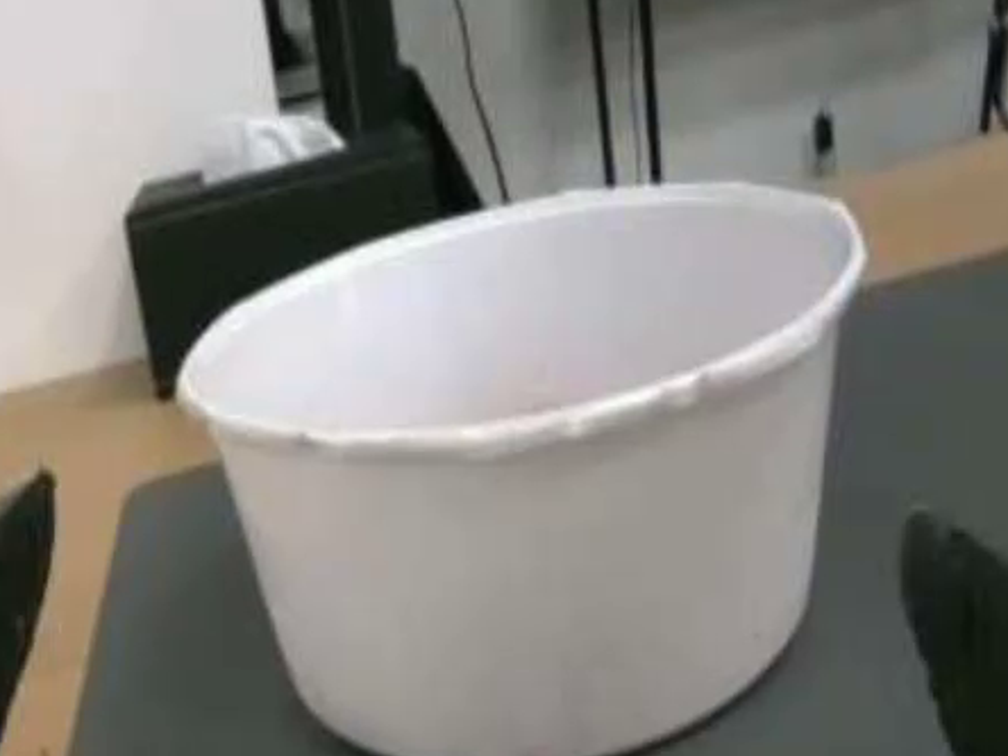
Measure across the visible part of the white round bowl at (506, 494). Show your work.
True size ≈ 17.1 cm
Opposite edges: (255, 560), (826, 411)
Apparent size = sqrt((826 - 255)^2 + (560 - 411)^2) = 590 px
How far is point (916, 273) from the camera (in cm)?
61.8
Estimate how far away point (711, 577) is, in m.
0.306
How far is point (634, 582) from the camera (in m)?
0.297
